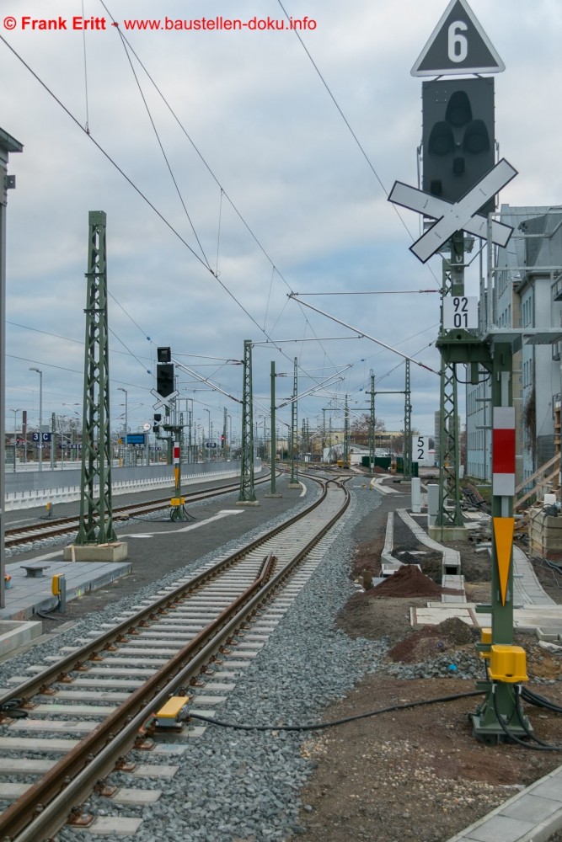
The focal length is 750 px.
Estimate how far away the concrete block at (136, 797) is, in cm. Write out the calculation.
Edge pixels: (113, 796), (159, 798)
Physical size ≈ 32.1 cm
Size in pixels = √((159 - 113)² + (798 - 796)²) = 46 px
Depth = focal length · physical size / size in pixels = 750 · 32.1 / 46 = 523.4 cm
